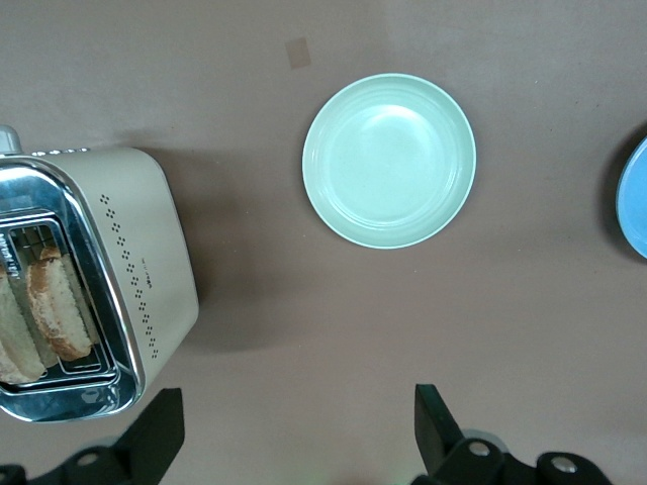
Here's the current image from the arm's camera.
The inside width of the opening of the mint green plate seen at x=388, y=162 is 18.3 centimeters.
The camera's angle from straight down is 17 deg.
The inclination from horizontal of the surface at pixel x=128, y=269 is 87 deg.
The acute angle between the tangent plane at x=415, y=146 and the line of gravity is 89 deg.
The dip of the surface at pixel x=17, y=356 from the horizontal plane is 83 deg.
